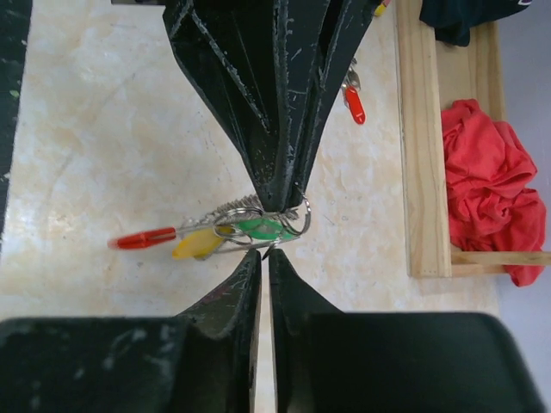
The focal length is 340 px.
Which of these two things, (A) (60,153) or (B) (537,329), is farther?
(B) (537,329)

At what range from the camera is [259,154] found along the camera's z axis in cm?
13.3

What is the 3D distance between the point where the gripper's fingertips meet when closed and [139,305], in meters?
0.153

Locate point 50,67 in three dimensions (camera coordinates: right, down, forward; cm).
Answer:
(-16.0, -10.1, 23.7)

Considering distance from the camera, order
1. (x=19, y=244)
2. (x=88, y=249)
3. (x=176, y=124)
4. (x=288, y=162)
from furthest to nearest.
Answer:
1. (x=176, y=124)
2. (x=88, y=249)
3. (x=19, y=244)
4. (x=288, y=162)

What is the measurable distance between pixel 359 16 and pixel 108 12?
24.7 cm

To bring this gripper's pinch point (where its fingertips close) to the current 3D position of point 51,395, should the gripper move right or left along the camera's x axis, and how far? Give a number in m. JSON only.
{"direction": "left", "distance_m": 0.016}

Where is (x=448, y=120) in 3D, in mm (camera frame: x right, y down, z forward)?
(253, -130, 489)

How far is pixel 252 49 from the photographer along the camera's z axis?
4.52 inches

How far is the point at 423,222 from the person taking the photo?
436 mm

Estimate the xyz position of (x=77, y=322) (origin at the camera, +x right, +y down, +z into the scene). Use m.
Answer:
(-0.020, 0.011, 0.034)

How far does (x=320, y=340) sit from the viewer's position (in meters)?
0.033

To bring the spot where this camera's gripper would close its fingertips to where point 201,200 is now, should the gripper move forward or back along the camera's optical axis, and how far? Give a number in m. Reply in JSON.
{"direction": "forward", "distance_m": 0.143}

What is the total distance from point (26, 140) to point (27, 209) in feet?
0.153

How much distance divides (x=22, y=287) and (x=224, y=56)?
203 mm

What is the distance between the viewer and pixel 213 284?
0.290 meters

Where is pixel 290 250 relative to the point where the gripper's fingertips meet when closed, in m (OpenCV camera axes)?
(0.019, 0.022, 0.192)

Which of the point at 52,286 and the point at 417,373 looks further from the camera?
the point at 52,286

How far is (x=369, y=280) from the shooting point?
40.5 centimetres

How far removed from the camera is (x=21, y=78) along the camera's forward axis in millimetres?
234

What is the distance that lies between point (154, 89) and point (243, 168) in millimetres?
101

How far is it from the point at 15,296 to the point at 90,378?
0.238 meters

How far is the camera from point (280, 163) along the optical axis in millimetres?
124

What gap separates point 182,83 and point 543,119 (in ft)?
1.970

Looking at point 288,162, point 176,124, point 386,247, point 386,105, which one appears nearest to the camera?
point 288,162

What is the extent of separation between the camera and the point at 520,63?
0.598m

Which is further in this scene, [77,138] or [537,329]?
[537,329]
